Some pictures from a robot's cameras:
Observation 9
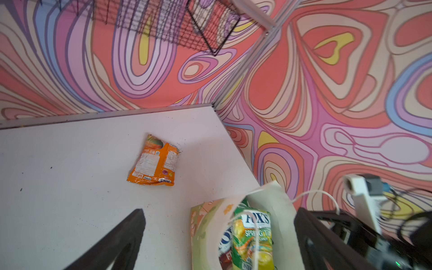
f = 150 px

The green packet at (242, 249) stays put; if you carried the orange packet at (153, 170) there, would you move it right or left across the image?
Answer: right
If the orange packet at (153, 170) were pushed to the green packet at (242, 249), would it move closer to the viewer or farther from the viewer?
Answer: closer
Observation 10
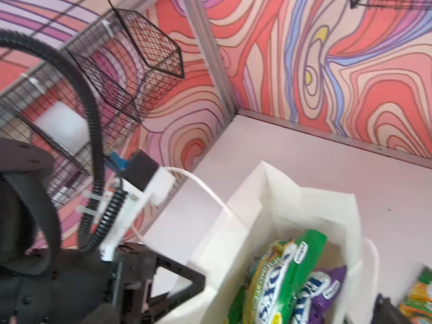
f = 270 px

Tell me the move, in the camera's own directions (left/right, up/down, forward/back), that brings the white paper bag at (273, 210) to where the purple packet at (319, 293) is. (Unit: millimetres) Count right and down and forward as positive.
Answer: (+40, +71, -86)
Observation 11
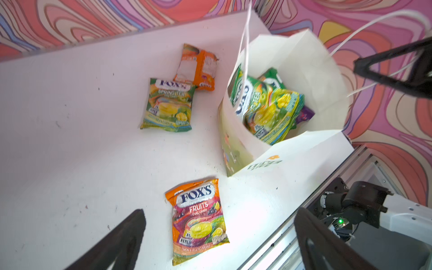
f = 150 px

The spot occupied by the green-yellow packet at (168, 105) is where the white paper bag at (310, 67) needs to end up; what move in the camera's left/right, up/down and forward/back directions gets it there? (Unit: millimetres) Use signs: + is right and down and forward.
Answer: (-313, +47, +122)
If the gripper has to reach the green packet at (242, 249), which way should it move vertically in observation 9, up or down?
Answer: down
